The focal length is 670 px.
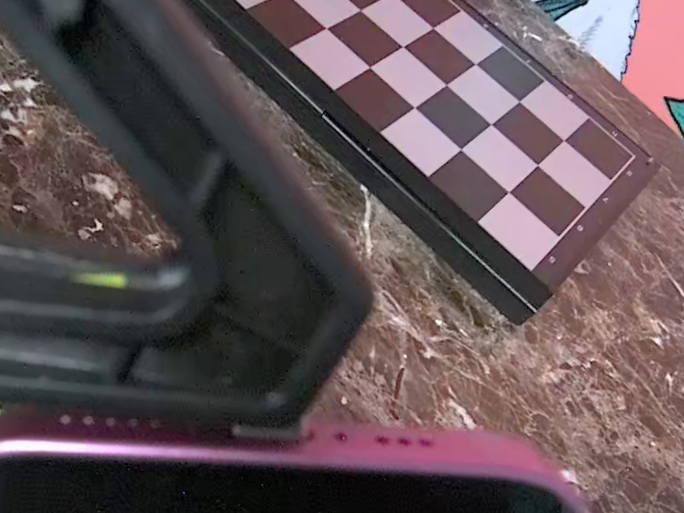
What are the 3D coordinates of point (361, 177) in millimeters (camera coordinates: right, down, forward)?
(6, -36, 375)

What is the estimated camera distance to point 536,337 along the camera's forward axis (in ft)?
1.184

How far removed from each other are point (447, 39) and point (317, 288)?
0.393 metres

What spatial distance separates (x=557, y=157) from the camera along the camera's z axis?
402 mm

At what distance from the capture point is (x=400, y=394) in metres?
0.306

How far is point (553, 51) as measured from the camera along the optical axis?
0.530 m

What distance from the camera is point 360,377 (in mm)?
303

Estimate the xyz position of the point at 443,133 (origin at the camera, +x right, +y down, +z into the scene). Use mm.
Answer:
(47, -55, 377)

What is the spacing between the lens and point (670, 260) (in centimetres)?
44.2

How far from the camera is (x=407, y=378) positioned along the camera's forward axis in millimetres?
313

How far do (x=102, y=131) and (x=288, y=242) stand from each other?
1.6cm

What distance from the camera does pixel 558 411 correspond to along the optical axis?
0.337 metres

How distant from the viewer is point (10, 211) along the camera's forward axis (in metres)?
0.280

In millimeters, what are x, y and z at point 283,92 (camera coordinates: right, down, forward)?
(-35, -78, 379)
